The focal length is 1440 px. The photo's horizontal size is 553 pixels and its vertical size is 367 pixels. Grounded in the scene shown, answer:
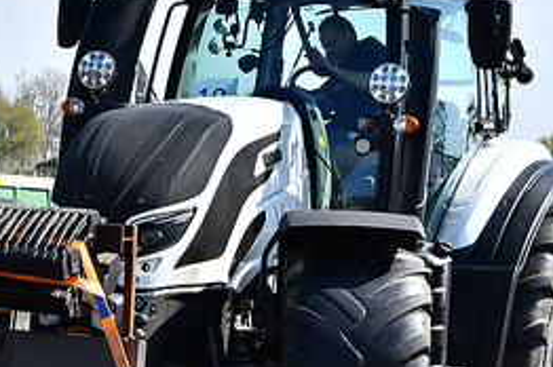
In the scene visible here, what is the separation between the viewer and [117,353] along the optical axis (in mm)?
5829

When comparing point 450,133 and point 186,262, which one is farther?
point 450,133

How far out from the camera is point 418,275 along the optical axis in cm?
632

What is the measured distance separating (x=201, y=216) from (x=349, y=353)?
0.99 metres

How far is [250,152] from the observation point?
6.75m

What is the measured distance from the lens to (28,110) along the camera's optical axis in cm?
7045

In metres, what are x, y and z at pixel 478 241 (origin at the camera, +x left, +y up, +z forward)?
(-1.02, -0.29, 7.30)

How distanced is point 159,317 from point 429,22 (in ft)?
7.22

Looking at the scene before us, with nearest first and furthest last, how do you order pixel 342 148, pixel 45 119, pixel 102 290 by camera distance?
1. pixel 102 290
2. pixel 342 148
3. pixel 45 119

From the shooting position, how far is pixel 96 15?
25.5 feet

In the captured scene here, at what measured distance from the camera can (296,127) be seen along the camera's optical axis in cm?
718

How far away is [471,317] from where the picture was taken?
7080 mm

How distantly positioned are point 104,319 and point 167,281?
617 millimetres

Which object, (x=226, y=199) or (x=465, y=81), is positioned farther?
(x=465, y=81)

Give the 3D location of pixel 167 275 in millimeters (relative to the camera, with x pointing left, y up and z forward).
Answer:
(478, -404, 6347)

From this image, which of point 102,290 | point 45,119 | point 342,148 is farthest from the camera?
point 45,119

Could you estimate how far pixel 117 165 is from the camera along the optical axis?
21.4 ft

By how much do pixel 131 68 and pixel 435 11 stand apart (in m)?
1.63

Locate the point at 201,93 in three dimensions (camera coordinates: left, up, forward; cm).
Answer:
(40, 48, 782)

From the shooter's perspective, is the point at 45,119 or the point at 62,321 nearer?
the point at 62,321

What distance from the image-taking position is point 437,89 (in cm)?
747

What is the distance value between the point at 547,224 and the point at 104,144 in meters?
2.46

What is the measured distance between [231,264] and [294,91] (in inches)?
48.1
